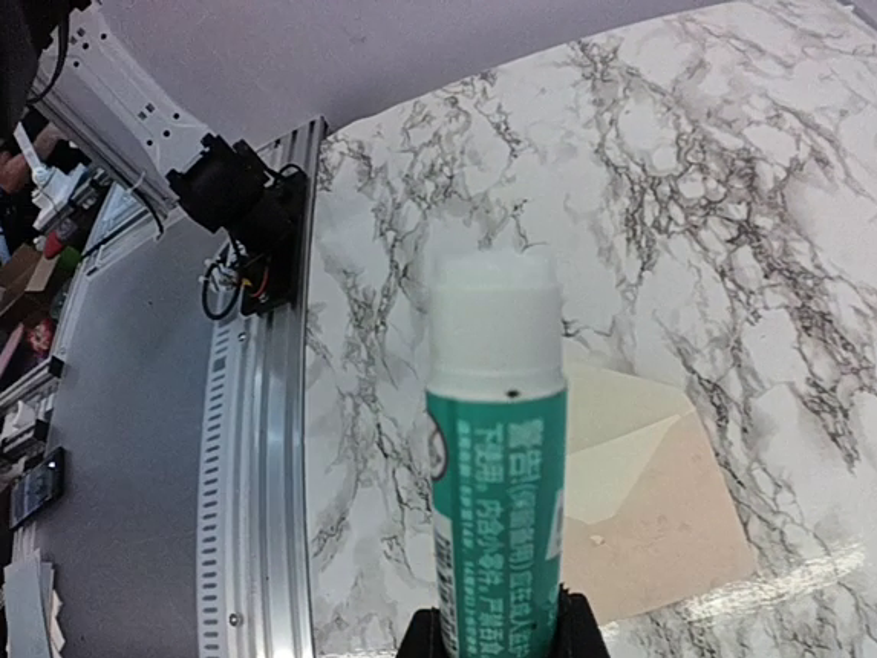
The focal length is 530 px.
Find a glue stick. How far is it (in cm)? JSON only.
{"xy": [496, 507], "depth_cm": 6.3}
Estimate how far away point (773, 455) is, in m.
0.291
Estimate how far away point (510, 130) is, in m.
0.504
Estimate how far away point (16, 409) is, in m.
0.637
